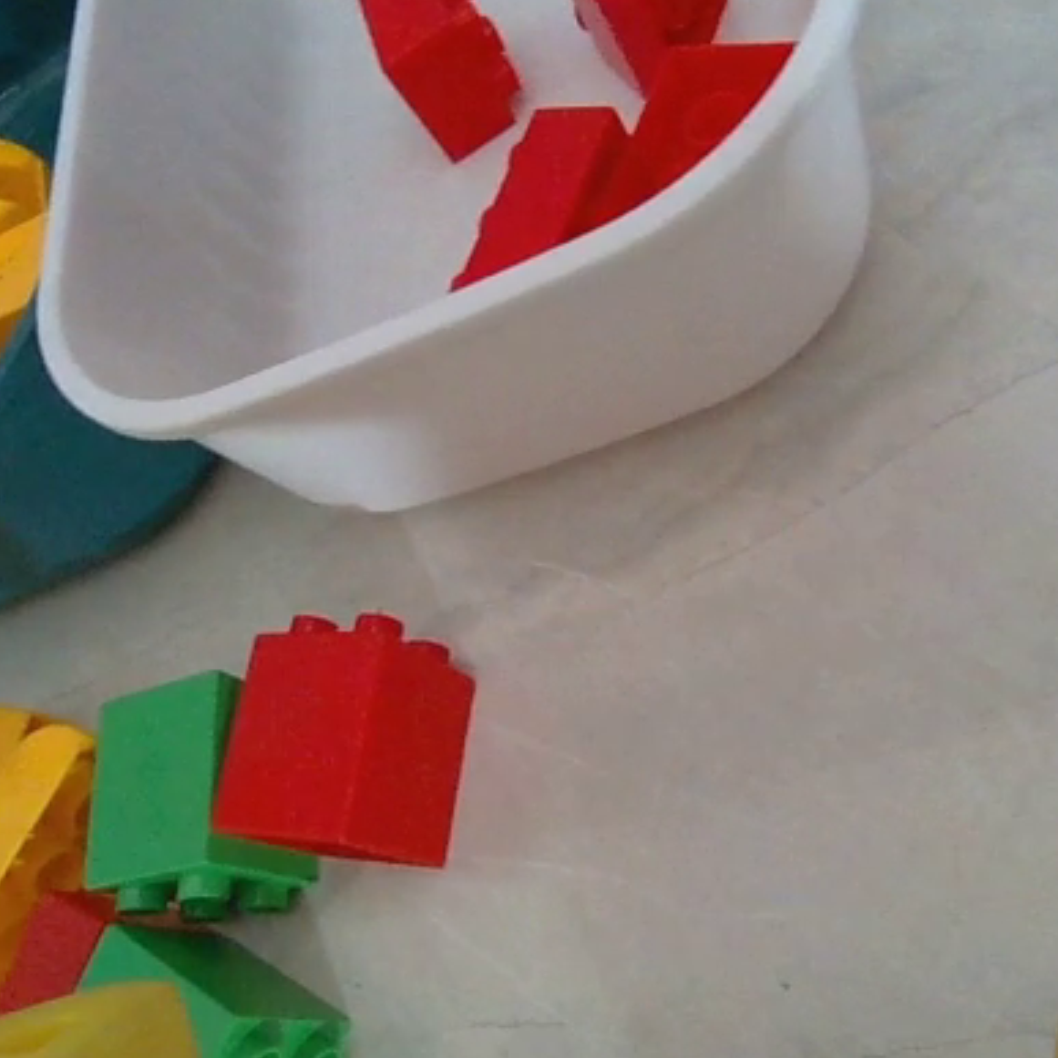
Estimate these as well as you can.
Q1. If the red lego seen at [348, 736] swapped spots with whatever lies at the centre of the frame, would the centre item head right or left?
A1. left

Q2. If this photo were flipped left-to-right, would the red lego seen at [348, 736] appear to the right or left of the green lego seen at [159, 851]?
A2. left

